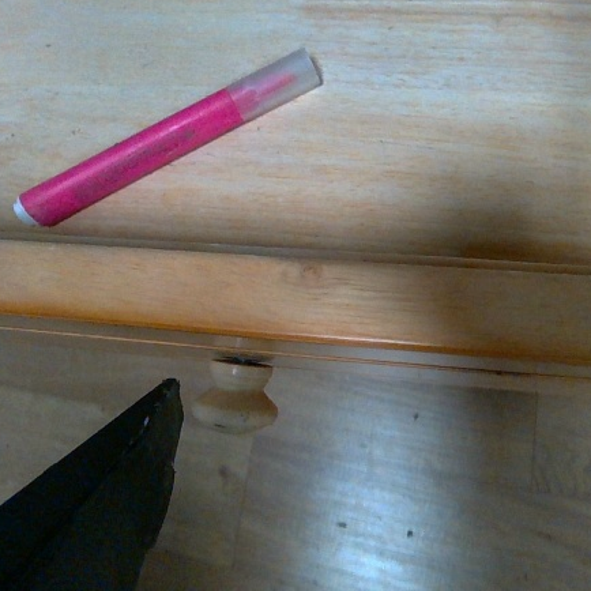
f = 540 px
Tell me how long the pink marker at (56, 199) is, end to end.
Approx. 0.127 meters
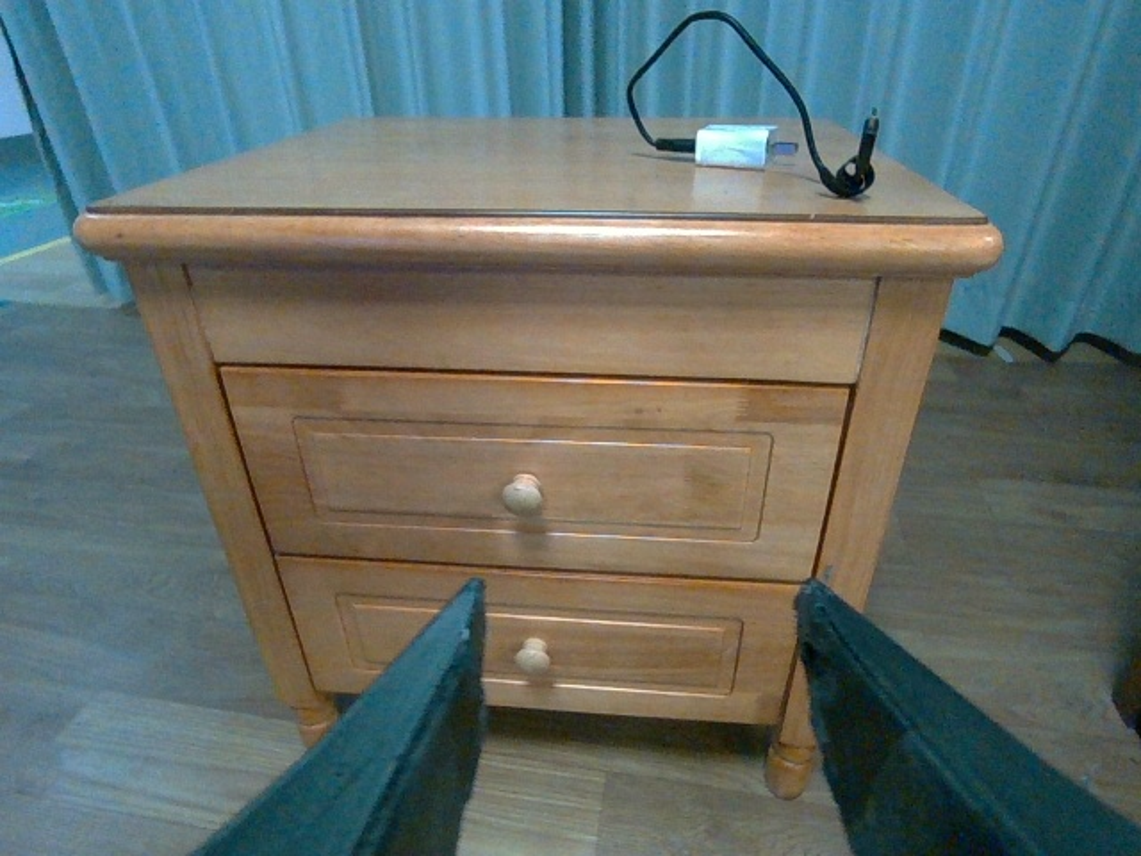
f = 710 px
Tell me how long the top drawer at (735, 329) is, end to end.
Approx. 0.367 meters
